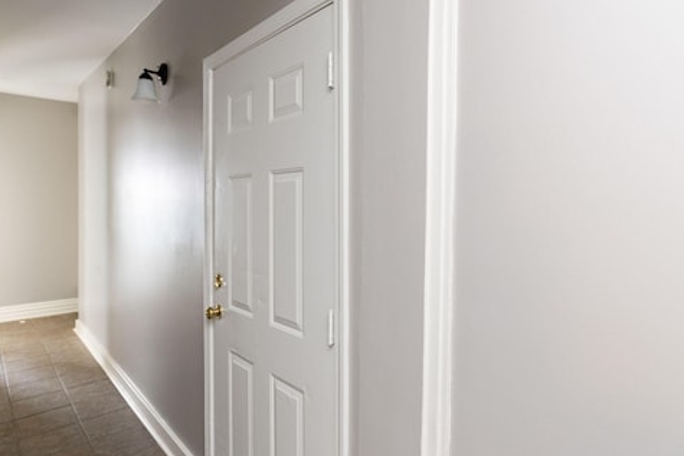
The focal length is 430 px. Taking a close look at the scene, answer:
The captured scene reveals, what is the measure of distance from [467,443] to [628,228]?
1.91 feet

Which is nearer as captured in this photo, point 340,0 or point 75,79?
point 340,0

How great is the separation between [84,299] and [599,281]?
4720mm

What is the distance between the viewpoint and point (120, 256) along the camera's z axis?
3.38 meters

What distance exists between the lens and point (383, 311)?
1.12 m

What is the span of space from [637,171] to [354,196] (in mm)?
713

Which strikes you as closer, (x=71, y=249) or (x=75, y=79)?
(x=75, y=79)

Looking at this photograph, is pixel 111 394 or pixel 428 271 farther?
pixel 111 394

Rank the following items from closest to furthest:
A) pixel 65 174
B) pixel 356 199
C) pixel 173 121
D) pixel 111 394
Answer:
pixel 356 199
pixel 173 121
pixel 111 394
pixel 65 174

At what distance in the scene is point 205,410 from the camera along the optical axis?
6.92 ft

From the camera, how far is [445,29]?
0.92 meters

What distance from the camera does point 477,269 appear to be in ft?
2.97

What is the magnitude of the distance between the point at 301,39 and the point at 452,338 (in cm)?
103

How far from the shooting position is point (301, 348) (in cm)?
146

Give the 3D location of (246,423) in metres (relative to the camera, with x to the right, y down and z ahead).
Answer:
(-0.37, 0.76, 1.79)

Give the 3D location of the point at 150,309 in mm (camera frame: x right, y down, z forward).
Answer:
(-1165, 496, 2814)

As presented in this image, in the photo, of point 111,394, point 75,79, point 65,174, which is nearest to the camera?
point 111,394

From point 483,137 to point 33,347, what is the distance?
4.72 meters

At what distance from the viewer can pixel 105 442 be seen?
8.61 ft

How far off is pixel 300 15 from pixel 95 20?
2138 millimetres

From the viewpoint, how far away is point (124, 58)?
3167mm

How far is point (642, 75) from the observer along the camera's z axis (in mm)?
634

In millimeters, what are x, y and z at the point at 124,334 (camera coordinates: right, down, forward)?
(-1524, 744, 3266)
